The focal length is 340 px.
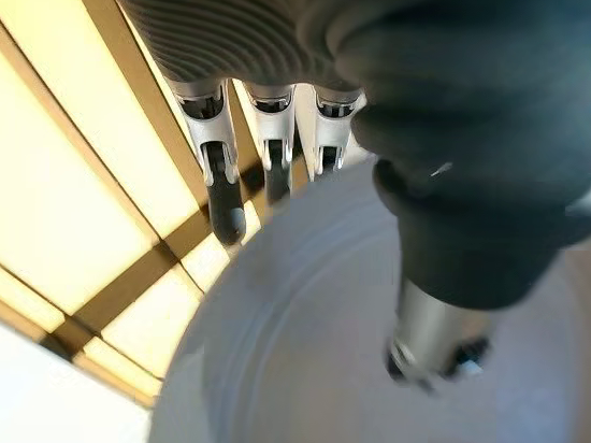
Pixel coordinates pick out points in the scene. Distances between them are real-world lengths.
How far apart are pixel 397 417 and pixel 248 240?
10.3 centimetres

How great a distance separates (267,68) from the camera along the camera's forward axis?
8.8 centimetres

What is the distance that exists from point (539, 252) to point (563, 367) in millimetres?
117

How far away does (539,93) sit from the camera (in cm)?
5.1

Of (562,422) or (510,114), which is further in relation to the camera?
(562,422)

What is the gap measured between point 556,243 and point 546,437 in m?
0.12

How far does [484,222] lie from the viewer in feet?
0.21

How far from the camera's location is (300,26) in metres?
0.07

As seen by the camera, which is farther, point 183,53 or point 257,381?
point 257,381

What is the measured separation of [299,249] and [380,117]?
9.3 centimetres

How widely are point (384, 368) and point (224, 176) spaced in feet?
0.37

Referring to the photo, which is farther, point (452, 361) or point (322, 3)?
point (452, 361)

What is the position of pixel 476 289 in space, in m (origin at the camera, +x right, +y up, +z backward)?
(0.042, -0.016, -0.076)

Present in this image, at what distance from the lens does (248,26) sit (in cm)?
7.6

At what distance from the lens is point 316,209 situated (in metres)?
0.16

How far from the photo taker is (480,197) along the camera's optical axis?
0.06 m

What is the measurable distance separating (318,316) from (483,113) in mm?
117

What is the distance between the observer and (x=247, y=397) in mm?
128

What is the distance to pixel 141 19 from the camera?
3.25 inches

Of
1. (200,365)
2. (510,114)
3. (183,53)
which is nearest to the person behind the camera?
(510,114)

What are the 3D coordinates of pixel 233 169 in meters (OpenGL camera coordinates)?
(-0.028, 0.023, -0.155)

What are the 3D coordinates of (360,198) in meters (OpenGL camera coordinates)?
(0.031, 0.011, -0.163)

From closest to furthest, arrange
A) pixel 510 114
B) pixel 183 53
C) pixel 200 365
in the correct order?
pixel 510 114 < pixel 183 53 < pixel 200 365
